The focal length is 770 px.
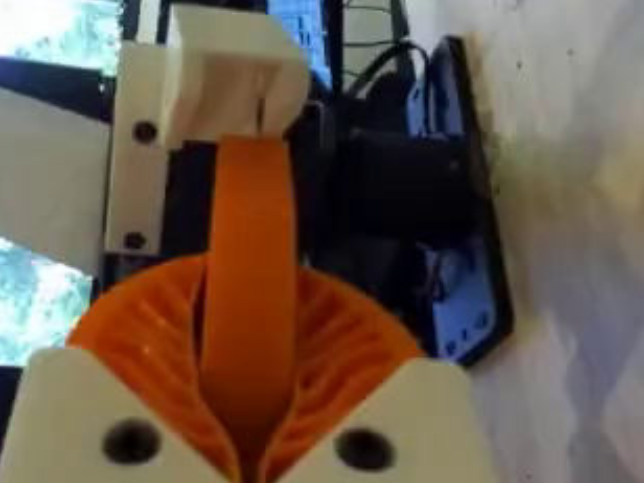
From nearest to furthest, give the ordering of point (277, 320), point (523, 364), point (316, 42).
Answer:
point (277, 320)
point (523, 364)
point (316, 42)

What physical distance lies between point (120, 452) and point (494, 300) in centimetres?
27.7

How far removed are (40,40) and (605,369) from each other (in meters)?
2.833

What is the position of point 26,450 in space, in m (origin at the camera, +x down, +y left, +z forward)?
(0.036, 0.051, 0.126)

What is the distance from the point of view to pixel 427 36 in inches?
20.23

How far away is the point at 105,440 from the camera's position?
13.1cm

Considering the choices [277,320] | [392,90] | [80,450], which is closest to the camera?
[80,450]

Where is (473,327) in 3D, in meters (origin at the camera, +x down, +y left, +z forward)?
(0.043, -0.075, 0.398)

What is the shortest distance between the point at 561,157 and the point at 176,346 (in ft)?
0.800

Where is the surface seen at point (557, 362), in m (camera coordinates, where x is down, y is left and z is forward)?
(0.052, -0.100, 0.346)

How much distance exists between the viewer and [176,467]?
0.418 ft

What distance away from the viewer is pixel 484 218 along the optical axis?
404mm

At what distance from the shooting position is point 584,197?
336 mm

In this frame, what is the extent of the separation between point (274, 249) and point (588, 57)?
22.3 cm

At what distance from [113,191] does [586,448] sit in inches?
8.36

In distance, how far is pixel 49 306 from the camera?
229.2 centimetres

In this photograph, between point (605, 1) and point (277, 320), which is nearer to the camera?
point (277, 320)

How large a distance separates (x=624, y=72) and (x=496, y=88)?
0.104 m

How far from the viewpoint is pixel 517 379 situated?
14.89 inches

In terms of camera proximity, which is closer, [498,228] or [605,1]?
[605,1]

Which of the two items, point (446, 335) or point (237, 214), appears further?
point (446, 335)

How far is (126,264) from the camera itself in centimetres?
26.1

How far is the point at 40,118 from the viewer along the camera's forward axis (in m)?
0.271
